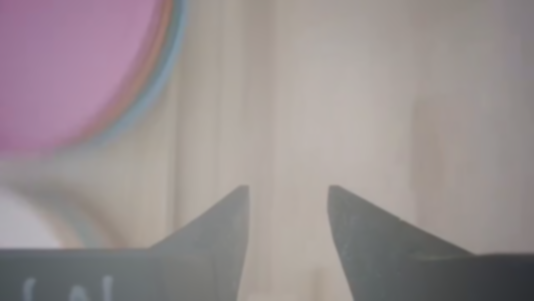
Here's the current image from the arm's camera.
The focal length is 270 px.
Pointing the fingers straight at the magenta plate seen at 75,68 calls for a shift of 116 mm left and 49 mm up.
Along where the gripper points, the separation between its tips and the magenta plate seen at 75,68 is 56 mm.
